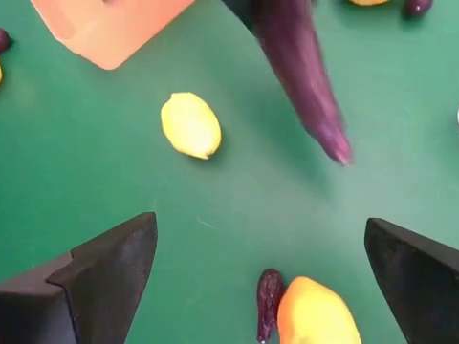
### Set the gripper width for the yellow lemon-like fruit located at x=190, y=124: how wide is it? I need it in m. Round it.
0.06m.

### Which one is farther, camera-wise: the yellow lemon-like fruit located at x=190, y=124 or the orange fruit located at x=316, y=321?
The yellow lemon-like fruit.

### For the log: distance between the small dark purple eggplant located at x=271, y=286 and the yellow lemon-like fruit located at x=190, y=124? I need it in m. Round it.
0.15m.

